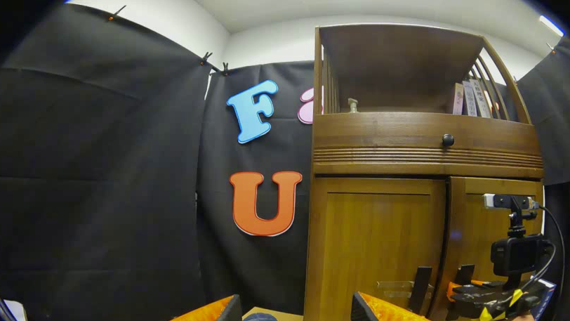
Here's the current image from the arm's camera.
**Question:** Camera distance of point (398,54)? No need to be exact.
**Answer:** About 25 inches.

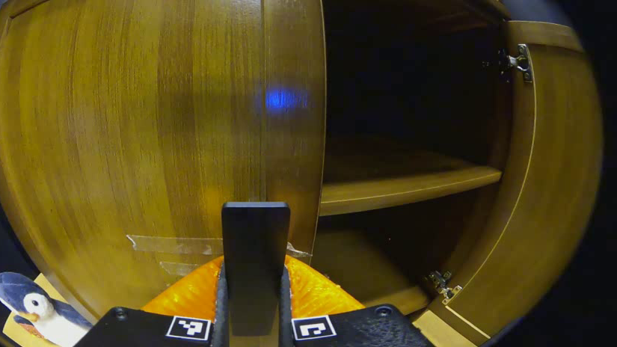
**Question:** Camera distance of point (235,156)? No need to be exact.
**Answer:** About 5 inches.

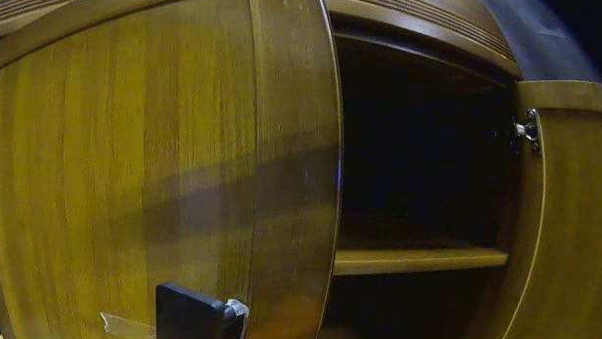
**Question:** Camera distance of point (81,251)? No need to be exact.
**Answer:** About 5 inches.

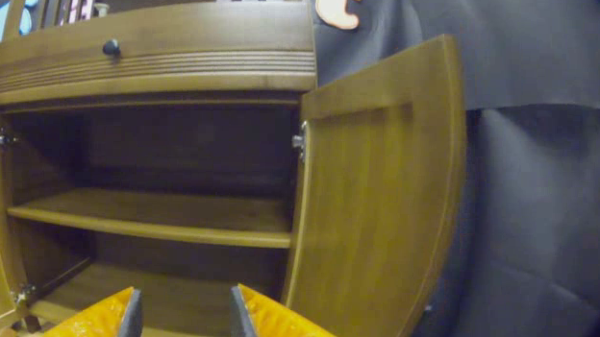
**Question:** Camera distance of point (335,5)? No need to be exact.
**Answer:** About 41 inches.

